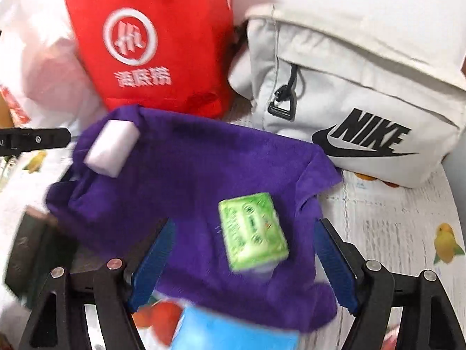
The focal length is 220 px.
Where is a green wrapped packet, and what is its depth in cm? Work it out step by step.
Location: (251, 232)
Endpoints: (224, 240), (281, 228)
Size in pixels = √((281 - 224)² + (240 - 228)²) = 58 px
Real size ≈ 5.6 cm
Depth = focal length · real size / size in pixels = 220 · 5.6 / 58 = 21.2 cm
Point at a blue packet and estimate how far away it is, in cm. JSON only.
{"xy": [235, 346], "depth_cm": 10.9}
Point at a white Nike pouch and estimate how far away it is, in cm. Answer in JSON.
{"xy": [355, 100], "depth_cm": 20.0}
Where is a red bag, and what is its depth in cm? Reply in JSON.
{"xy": [155, 45], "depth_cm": 22.8}
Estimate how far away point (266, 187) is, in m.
0.252
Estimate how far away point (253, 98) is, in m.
0.296
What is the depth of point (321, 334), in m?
0.150
